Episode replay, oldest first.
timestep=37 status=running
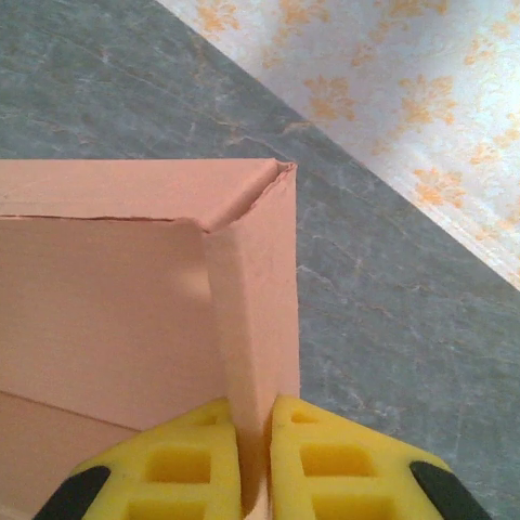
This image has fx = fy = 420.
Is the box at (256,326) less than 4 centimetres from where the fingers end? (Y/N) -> Y
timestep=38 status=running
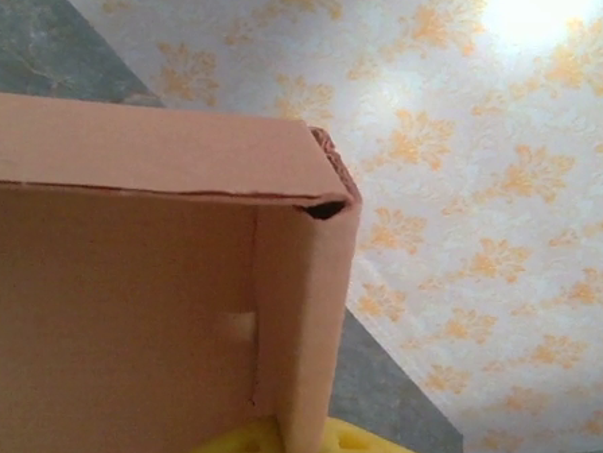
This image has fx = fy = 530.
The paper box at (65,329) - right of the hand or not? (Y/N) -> N
